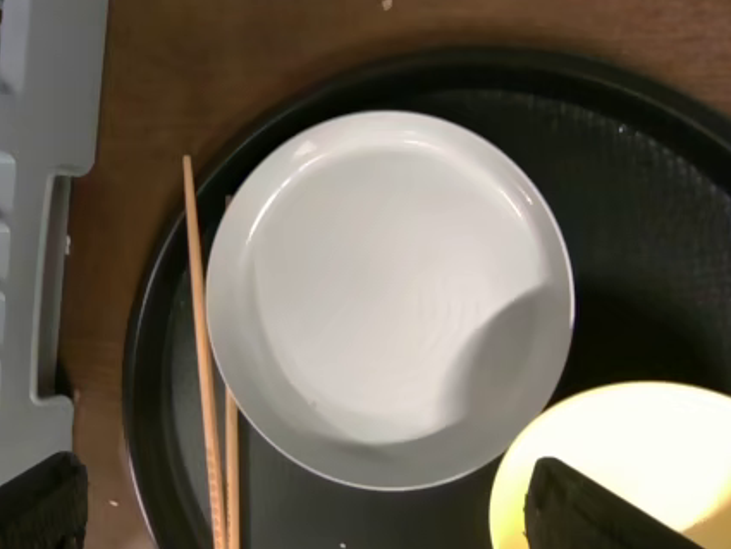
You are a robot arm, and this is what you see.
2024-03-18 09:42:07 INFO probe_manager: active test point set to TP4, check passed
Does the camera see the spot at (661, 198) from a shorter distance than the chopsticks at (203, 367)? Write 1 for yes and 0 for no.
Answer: 1
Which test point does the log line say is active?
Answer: TP4
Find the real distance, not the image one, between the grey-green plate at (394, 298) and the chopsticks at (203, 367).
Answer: Around 11.7 centimetres.
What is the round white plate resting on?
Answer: a black tray
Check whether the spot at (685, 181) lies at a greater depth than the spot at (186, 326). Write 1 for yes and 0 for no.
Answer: 0
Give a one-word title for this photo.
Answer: Tableware
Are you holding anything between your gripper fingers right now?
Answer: no, nothing
